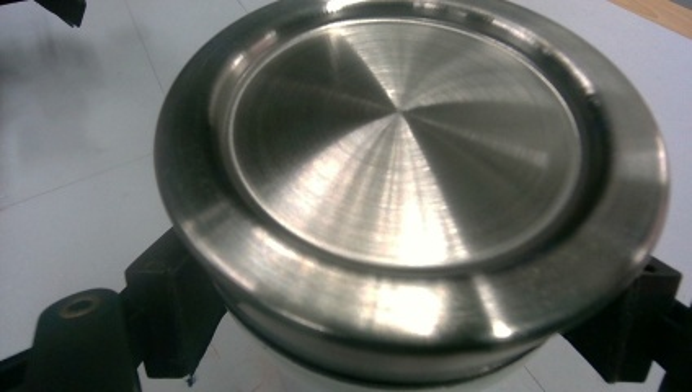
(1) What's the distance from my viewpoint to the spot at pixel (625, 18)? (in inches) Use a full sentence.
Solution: The z-distance from the camera to the spot at pixel (625, 18) is 12.2 inches.
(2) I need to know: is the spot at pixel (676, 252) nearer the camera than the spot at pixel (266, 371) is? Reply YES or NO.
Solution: NO
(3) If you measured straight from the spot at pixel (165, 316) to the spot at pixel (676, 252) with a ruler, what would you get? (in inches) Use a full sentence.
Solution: The spot at pixel (676, 252) lies at a distance from the spot at pixel (165, 316) of about 9.1 inches.
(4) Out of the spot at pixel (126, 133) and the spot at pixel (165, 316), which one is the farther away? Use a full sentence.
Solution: Of the spot at pixel (126, 133) and the spot at pixel (165, 316), the more remote from the camera is the spot at pixel (126, 133).
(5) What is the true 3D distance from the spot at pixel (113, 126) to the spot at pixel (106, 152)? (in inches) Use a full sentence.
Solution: The direct distance between the spot at pixel (113, 126) and the spot at pixel (106, 152) works out to 0.9 inches.
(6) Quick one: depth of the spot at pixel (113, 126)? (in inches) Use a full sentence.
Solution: The spot at pixel (113, 126) sits 9.2 inches from the camera.
